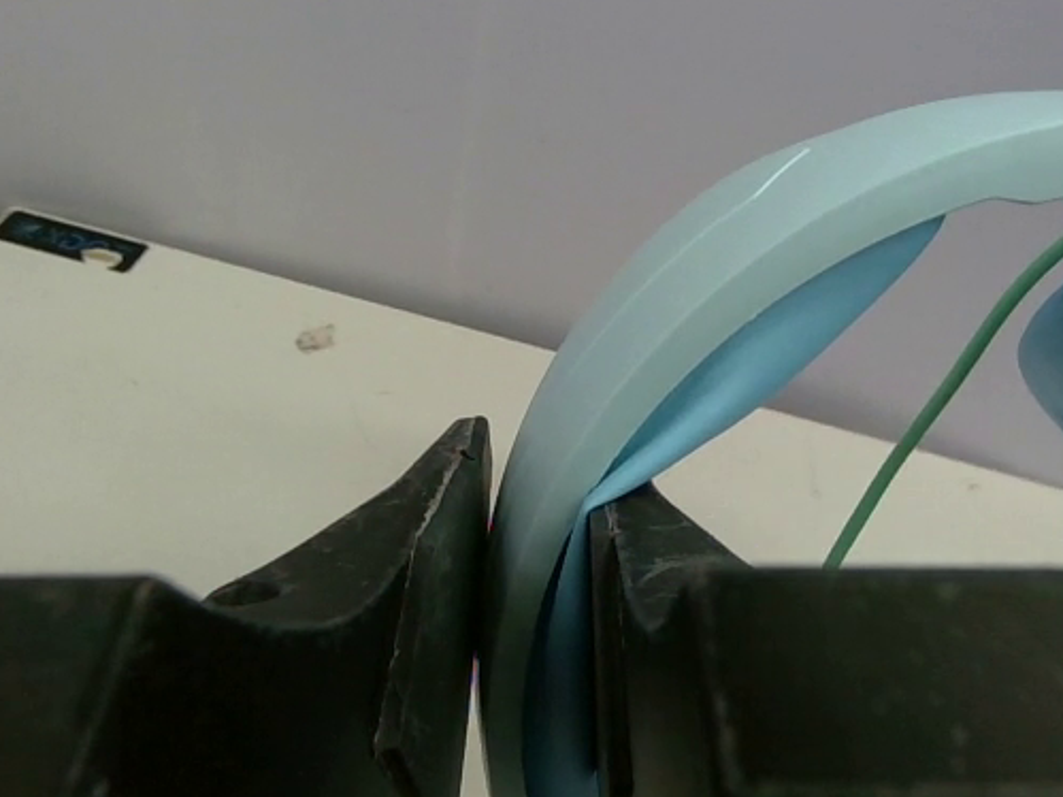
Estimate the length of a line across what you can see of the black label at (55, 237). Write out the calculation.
Actual size ≈ 10.9 cm
Edge pixels: (1, 223), (137, 259)
Size in pixels = √((137 − 1)² + (259 − 223)²) = 141 px
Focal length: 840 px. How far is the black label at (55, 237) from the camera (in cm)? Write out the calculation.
Depth = focal length × actual size / size in pixels = 840 × 10.9 / 141 = 64.9 cm
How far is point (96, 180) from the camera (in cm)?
61.8
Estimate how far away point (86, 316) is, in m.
0.587
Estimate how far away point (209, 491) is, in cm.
51.6
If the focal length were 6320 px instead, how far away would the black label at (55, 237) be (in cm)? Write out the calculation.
Depth = focal length × actual size / size in pixels = 6320 × 10.9 / 141 = 488.6 cm
